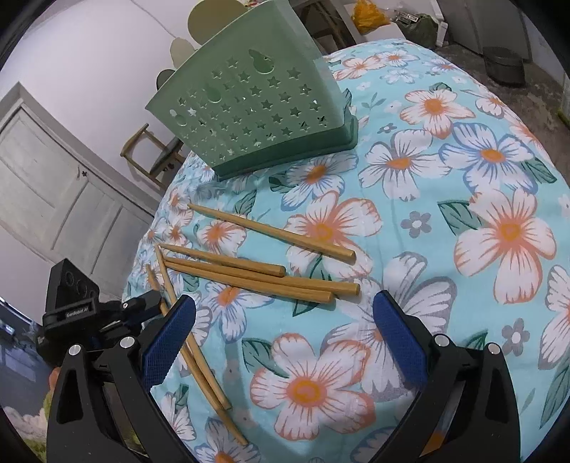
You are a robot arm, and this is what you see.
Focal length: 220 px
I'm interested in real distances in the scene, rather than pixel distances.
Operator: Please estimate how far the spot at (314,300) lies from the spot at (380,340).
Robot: 44 millimeters
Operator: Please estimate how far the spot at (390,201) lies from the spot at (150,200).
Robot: 1824 millimeters
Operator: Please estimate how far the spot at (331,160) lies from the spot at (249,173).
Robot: 98 millimeters
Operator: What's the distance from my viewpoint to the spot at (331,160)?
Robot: 174 millimeters
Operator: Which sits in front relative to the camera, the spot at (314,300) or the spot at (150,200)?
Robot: the spot at (314,300)
